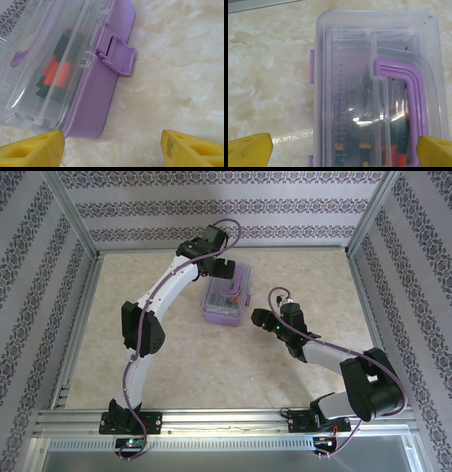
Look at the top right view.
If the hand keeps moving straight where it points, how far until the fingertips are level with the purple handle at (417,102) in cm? 6 cm.
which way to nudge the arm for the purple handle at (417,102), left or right Right.
